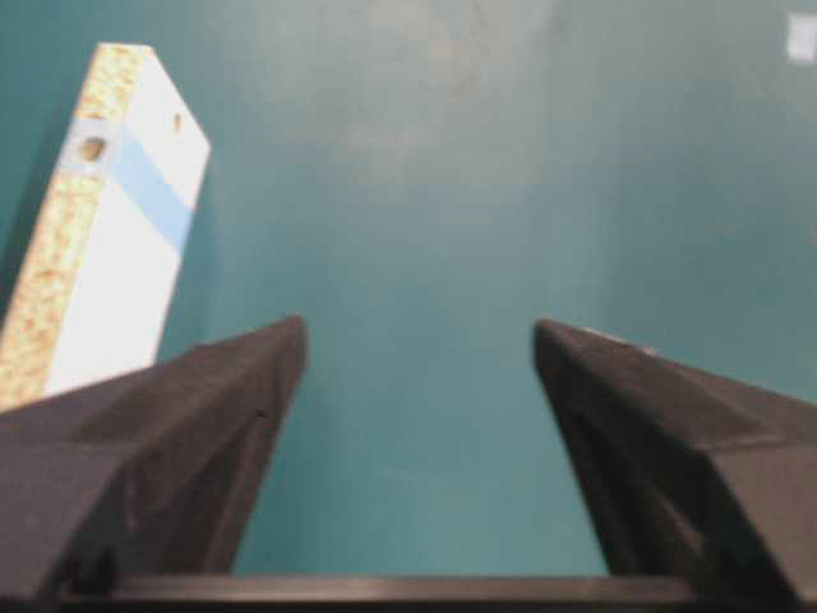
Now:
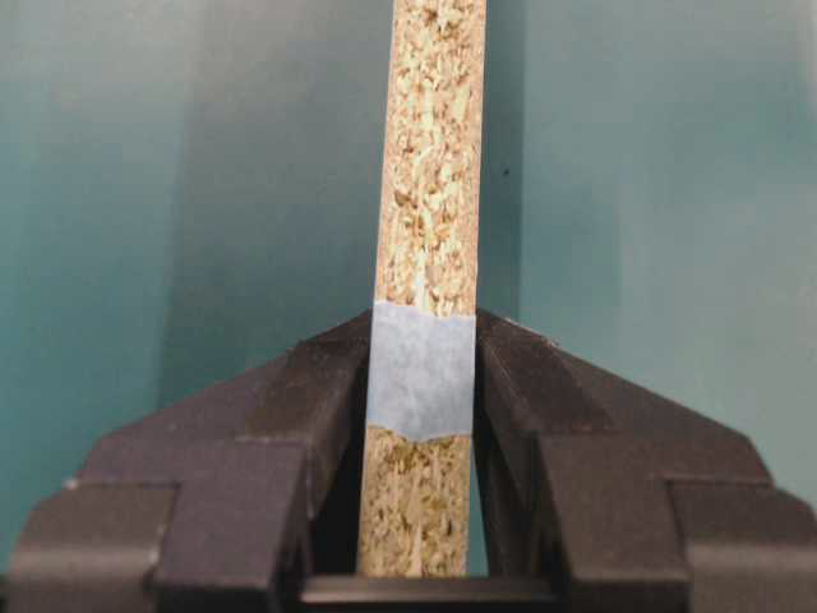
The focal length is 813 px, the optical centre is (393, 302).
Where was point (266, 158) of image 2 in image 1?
[694, 213]
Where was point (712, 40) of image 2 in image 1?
out of view
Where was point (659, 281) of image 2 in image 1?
out of view
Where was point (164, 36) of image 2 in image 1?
[609, 131]
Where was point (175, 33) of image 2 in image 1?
[617, 129]
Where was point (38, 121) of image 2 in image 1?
[527, 189]
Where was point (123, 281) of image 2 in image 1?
[597, 296]
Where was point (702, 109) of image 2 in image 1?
out of view
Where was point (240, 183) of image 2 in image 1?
[677, 230]
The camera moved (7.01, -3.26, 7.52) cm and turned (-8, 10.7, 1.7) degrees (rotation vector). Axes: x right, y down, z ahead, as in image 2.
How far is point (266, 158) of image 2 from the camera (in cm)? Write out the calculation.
Match in image 1: (694, 213)
Lens distortion: small
With the camera's turn undone = (694, 213) rotated by (8, -10.7, -1.7) degrees = (532, 96)
Parallax in x = 532 - 266 = 266 px
Pixels from centre = 532 - 393 = 139 px
Depth = (focal length × move right - pixels from centre × move ahead) / parallax = (813 × 7.01 - 139 × 7.52) / 266 = (5699.13 - 1045.28) / 266 = 4653.85 / 266 = 17.5 cm
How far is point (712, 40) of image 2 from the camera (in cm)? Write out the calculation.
Match in image 1: out of view, so can't triangulate
Depth ≈ 17.8 cm
